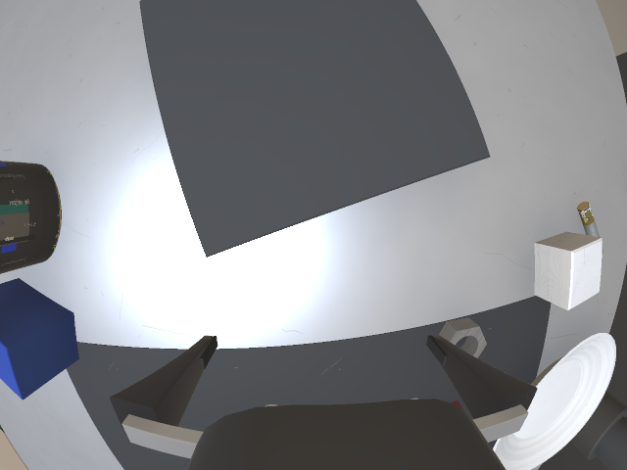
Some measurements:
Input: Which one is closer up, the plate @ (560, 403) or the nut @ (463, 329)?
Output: The nut
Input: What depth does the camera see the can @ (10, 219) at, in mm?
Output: 90 mm
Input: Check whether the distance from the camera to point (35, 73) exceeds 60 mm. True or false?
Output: True
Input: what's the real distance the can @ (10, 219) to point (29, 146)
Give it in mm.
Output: 92 mm
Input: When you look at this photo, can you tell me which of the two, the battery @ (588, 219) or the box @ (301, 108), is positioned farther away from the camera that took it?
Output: The battery
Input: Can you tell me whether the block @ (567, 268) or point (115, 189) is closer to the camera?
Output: The block @ (567, 268)
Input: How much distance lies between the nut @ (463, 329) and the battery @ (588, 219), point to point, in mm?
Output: 124 mm
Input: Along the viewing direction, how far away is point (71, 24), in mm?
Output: 118 mm
